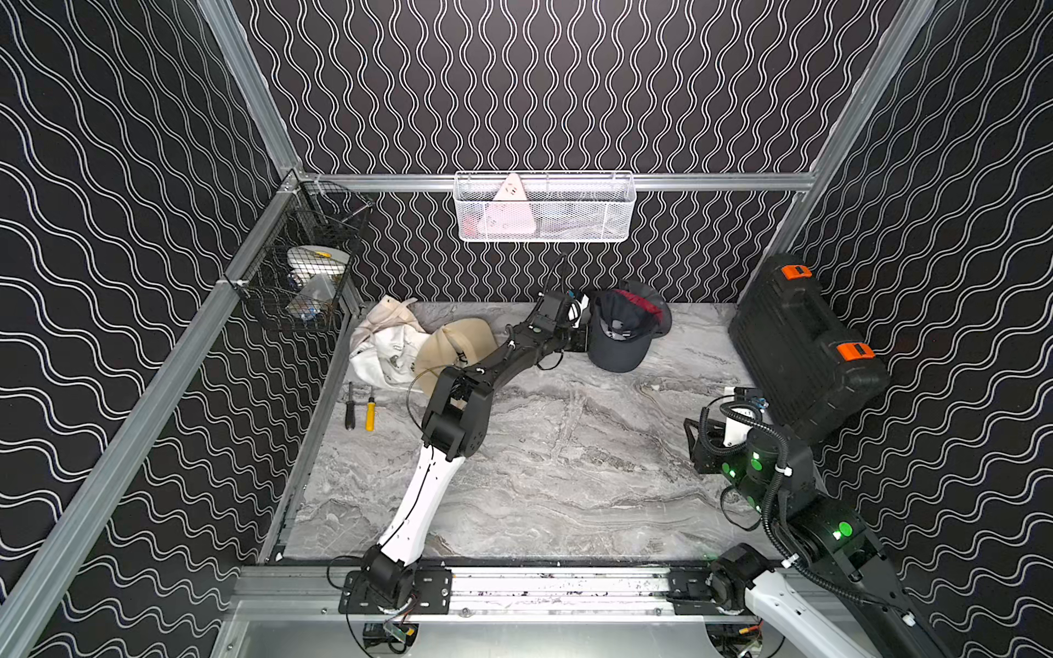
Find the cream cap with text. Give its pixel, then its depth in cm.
(389, 312), 115.2 cm
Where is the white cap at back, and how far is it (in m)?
(389, 357), 1.047 m
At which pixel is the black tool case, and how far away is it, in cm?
(787, 342), 89.1 cm
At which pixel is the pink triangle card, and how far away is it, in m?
(509, 213), 0.884 m
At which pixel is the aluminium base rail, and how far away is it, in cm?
(504, 589), 77.3 cm
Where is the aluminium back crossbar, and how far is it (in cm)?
(306, 179), 92.7 cm
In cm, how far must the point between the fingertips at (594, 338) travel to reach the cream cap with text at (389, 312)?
57.7
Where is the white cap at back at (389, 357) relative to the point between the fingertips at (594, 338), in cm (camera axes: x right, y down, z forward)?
-52.2, 4.7, 1.8
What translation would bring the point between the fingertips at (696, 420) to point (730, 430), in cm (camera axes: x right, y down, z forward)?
1.7, 0.1, -8.4
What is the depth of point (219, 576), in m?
0.72
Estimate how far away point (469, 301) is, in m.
1.25
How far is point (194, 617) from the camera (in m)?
0.67
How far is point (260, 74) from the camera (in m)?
0.79
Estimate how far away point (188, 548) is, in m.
0.65
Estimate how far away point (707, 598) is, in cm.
74.8
